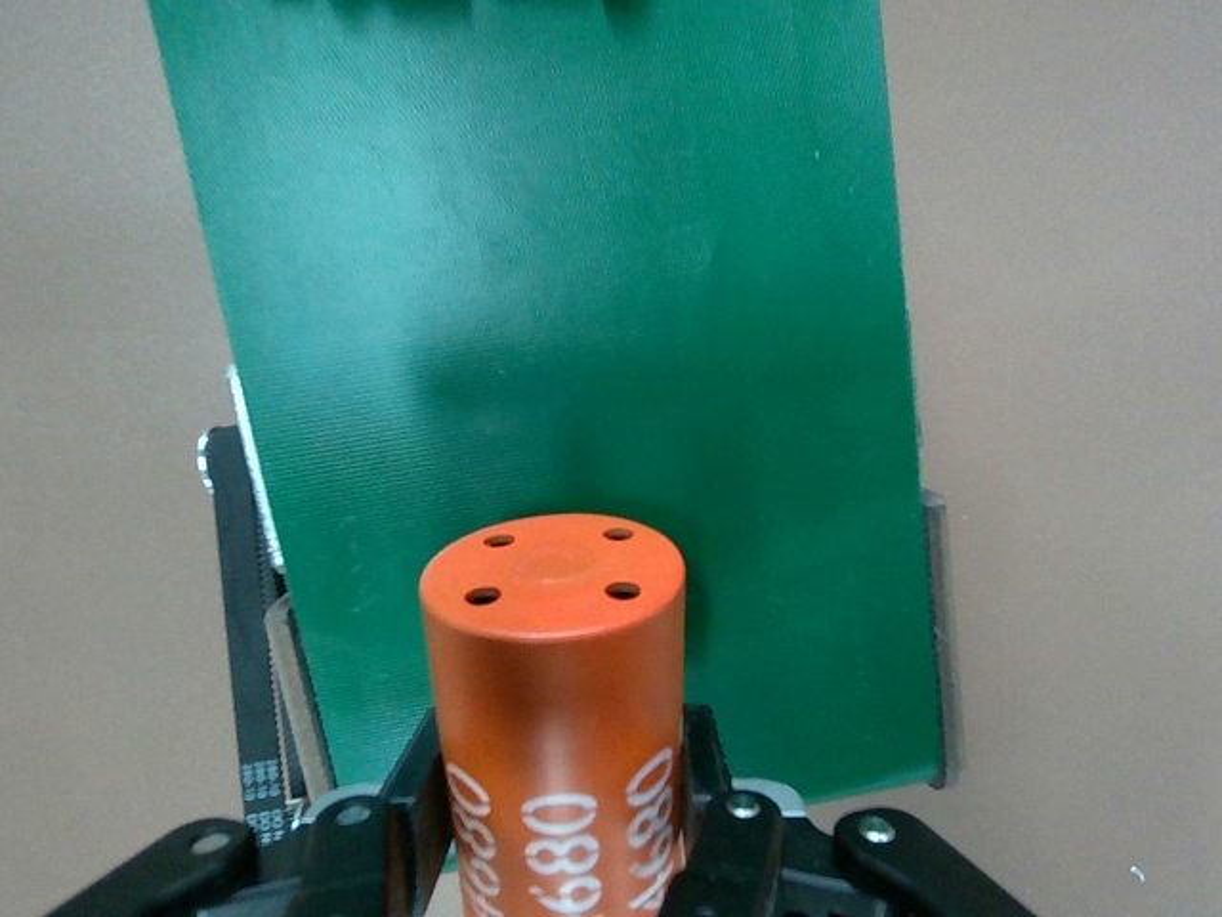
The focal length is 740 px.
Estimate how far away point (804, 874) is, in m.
0.11
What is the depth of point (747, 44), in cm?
15.6
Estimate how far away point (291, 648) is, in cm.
16.9
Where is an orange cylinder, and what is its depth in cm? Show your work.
Pixel: (554, 612)
Opposite edges: (438, 715), (680, 715)
Apparent size = 680 − 438 = 242 px
Physical size ≈ 4.0 cm
Depth = focal length × physical size / apparent size = 740 × 4.0 / 242 = 12.2 cm
